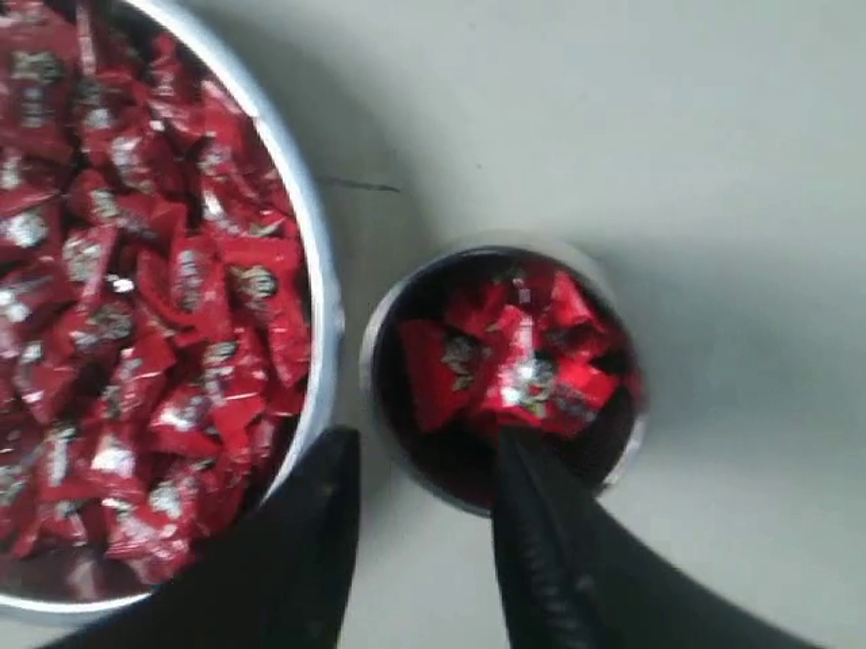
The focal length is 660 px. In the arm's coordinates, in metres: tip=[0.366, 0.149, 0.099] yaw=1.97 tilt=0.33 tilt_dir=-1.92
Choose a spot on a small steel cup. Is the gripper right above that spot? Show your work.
Small steel cup: at (387, 318)
Going straight down, the gripper lands at: (475, 392)
Error right in the image ≈ -0.019 m
Error up in the image ≈ 0.021 m
Image right, in the arm's axes = (cos(yaw), sin(yaw)) = (cos(1.97), sin(1.97)) = (-0.389, 0.921)
Image up, in the arm's axes = (-sin(yaw), cos(yaw)) = (-0.921, -0.389)
Move = error right · image right + error up · image up = -0.019 · (-0.389, 0.921) + 0.021 · (-0.921, -0.389) = (-0.012, -0.026) m
New position = tip + move = (0.366, 0.149) + (-0.012, -0.026) = (0.354, 0.123) m
Length of the move = √((-0.012)² + (-0.026)²) = 0.029 m
Lined up (within 0.02 m)? 0.029 ≥ 0.02, so no
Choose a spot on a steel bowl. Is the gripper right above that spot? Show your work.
Steel bowl: at (315, 290)
Going straight down, the gripper lands at: (475, 392)
Error right in the image ≈ -0.054 m
Error up in the image ≈ 0.022 m
Image right, in the arm's axes = (cos(yaw), sin(yaw)) = (cos(1.97), sin(1.97)) = (-0.389, 0.921)
Image up, in the arm's axes = (-sin(yaw), cos(yaw)) = (-0.921, -0.389)
Move = error right · image right + error up · image up = -0.054 · (-0.389, 0.921) + 0.022 · (-0.921, -0.389) = (0.001, -0.058) m
New position = tip + move = (0.366, 0.149) + (0.001, -0.058) = (0.367, 0.091) m
Length of the move = √(0.001² + (-0.058)²) = 0.058 m
Lined up (within 0.02 m)? 0.058 ≥ 0.02, so no
